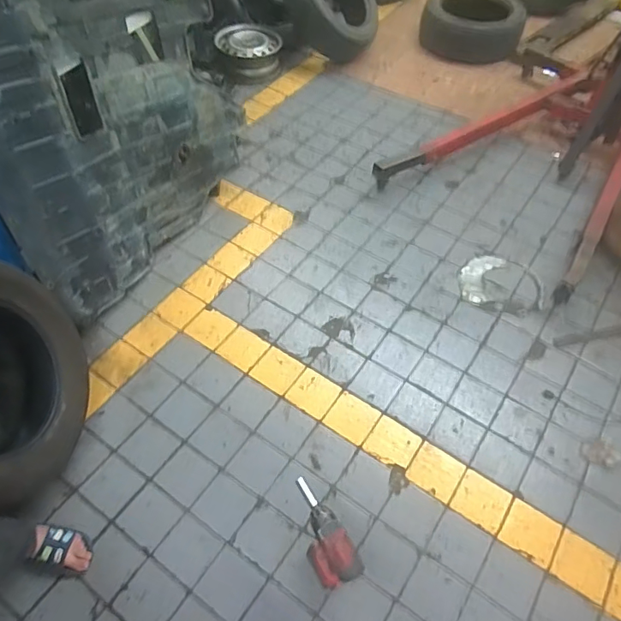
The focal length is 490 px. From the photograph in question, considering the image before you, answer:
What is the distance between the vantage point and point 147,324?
5.837 feet

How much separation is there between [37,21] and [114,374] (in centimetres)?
106.9

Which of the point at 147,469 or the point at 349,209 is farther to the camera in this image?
the point at 349,209

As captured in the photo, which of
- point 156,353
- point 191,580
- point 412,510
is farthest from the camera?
point 156,353

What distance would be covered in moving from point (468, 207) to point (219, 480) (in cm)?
163.3

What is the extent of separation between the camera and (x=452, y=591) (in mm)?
1308

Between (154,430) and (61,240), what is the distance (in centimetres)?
69.1

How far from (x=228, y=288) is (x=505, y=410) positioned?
3.616 feet

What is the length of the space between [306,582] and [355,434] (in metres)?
0.470

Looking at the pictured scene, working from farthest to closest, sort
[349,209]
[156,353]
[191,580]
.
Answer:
[349,209], [156,353], [191,580]

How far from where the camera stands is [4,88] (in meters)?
1.321

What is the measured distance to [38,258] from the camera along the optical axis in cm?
152.5

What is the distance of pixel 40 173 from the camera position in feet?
4.816

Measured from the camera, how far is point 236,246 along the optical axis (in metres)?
2.056

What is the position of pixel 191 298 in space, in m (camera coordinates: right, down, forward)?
(-0.462, -0.043, 1.867)

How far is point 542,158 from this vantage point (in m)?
2.497

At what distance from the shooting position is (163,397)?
5.297ft

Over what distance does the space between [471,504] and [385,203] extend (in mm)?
1338

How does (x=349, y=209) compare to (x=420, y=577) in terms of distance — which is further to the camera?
(x=349, y=209)

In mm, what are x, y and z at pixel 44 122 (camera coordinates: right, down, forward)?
(-793, -554, 1448)

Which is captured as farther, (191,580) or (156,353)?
(156,353)

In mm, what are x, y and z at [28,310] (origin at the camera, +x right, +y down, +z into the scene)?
(-813, 2, 1371)

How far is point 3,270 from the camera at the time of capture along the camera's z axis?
1301 mm
